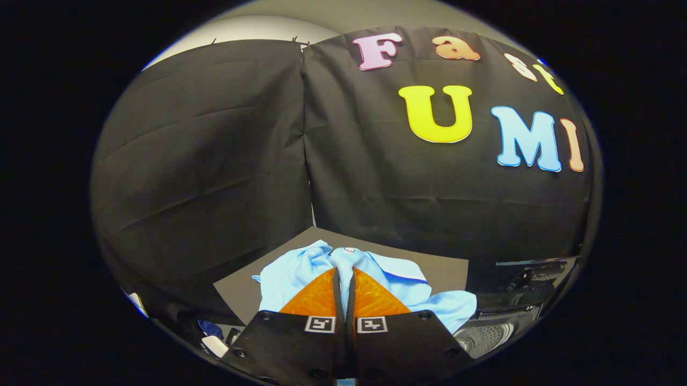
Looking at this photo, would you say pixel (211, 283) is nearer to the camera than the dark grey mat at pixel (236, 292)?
no
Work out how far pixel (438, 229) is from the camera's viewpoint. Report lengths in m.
0.761 m or so.
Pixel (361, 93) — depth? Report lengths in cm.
About 66.2 cm.
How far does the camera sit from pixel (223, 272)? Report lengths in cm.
Looks like 60.6 cm.
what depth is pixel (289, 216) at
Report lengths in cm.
Maybe 80.8 cm.
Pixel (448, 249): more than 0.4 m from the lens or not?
yes
